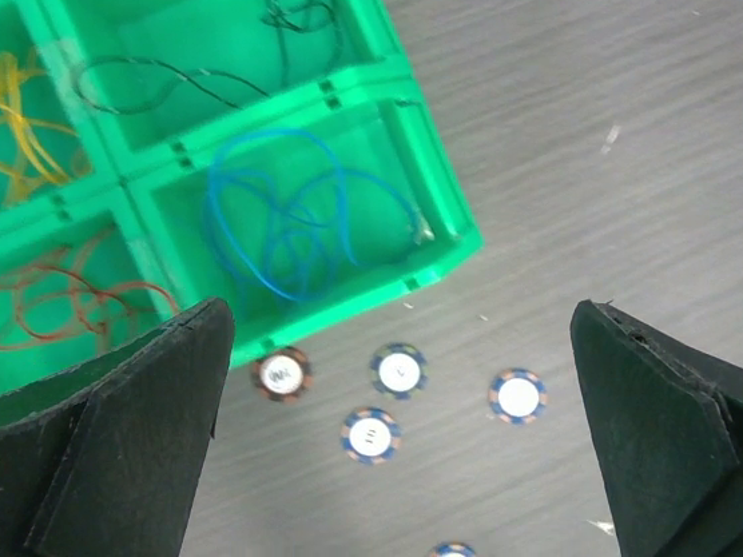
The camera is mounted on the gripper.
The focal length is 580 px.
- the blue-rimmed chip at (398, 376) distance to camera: 41.5 centimeters
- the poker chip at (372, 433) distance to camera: 41.6 centimeters
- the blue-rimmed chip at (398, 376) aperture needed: 3.9 centimeters
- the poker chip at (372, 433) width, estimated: 4.2 centimeters
